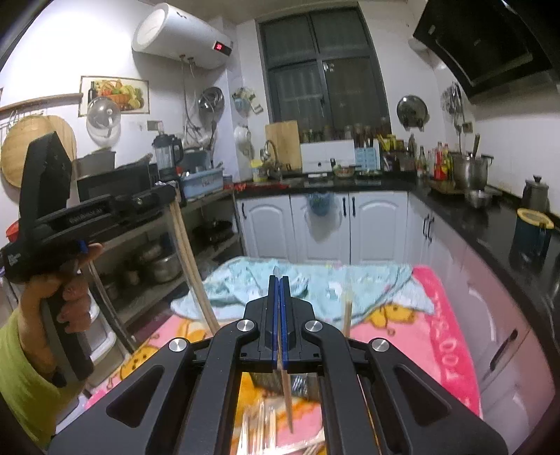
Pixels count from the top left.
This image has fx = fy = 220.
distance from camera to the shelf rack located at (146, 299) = 35 inches
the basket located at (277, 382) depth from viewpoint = 12 inches
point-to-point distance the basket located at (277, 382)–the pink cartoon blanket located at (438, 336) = 15 inches
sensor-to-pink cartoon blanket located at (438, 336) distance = 14 inches
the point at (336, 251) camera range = 60 inches
